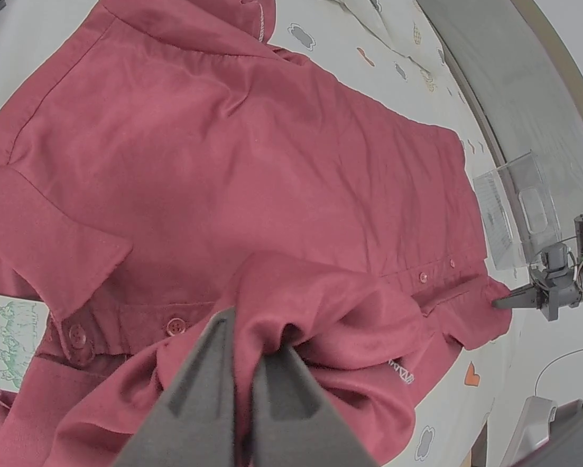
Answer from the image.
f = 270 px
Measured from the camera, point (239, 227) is 189 mm away.
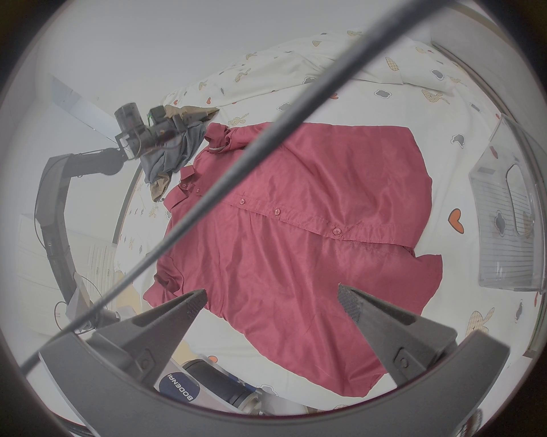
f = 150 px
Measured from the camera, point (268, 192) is 295 mm away.
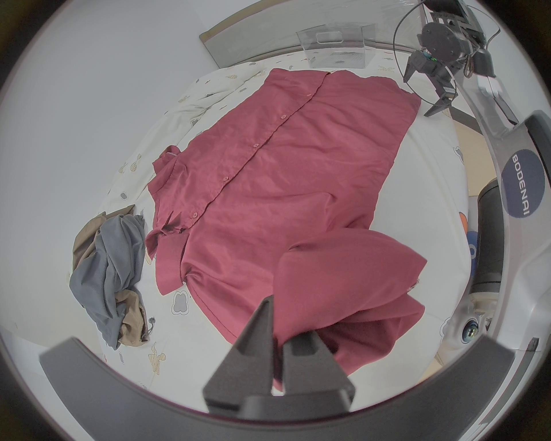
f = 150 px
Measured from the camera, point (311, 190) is 197 mm away.
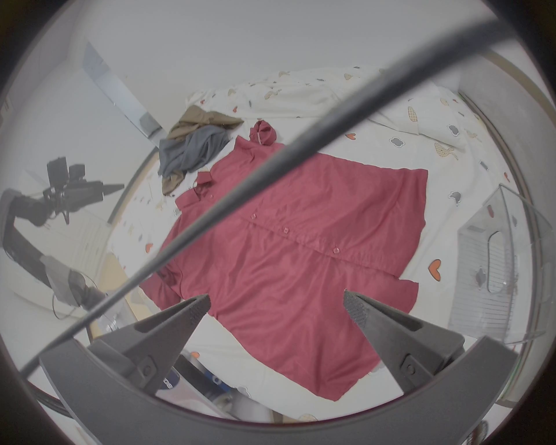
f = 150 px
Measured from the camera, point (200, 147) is 509 mm away.
